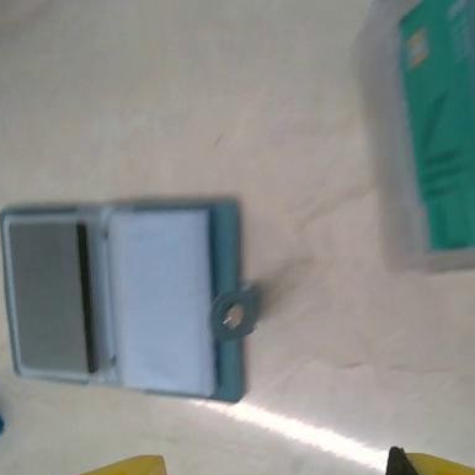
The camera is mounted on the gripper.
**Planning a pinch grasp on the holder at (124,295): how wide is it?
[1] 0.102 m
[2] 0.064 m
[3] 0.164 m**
1

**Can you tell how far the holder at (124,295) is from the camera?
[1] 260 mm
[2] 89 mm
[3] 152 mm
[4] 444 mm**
1

